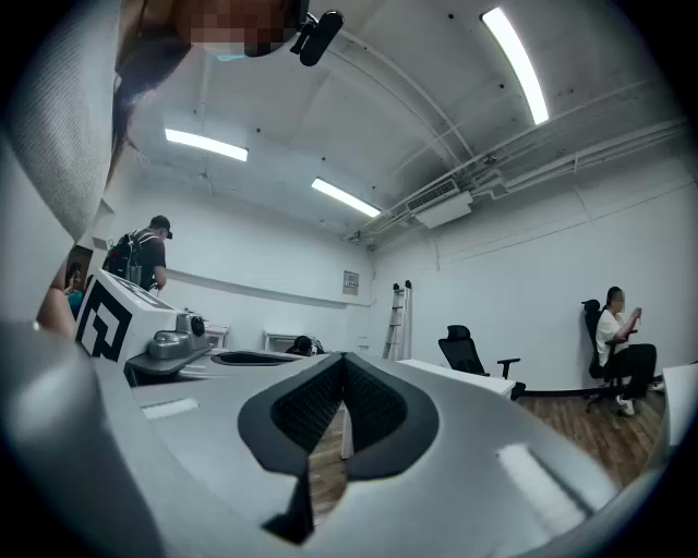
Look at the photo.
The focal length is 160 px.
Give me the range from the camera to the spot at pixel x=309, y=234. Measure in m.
3.29
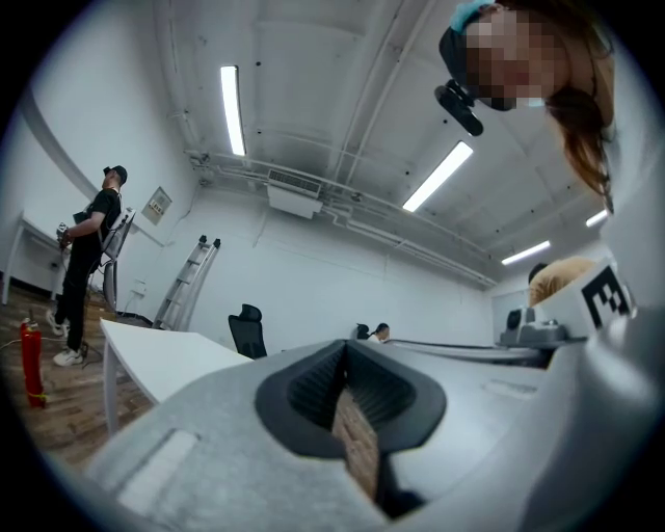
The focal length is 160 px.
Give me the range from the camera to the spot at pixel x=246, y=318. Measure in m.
1.37
